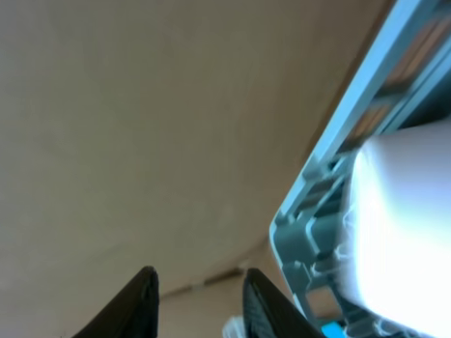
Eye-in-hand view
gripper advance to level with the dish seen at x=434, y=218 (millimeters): 46
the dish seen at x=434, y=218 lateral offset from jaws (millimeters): right by 105
